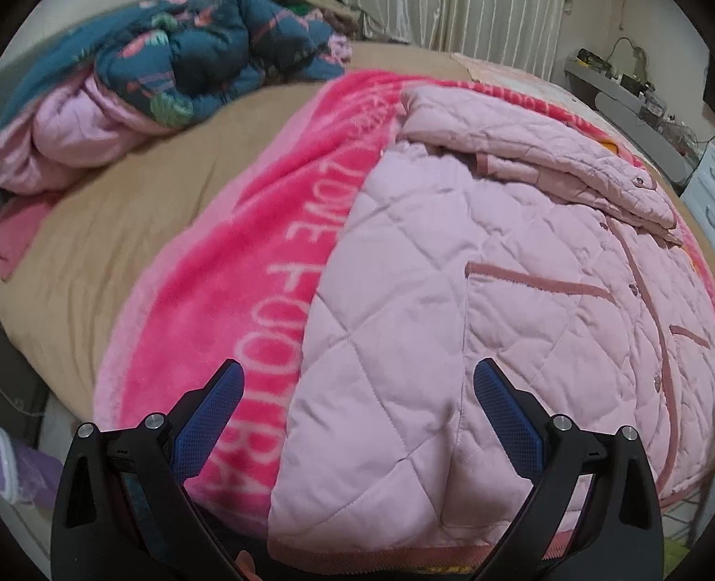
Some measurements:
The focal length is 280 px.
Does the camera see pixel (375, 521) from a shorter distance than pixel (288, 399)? yes
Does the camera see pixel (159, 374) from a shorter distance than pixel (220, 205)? yes
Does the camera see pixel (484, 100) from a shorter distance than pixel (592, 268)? no
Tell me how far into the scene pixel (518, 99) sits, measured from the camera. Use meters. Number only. 0.503
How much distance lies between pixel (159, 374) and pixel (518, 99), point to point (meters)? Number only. 0.844
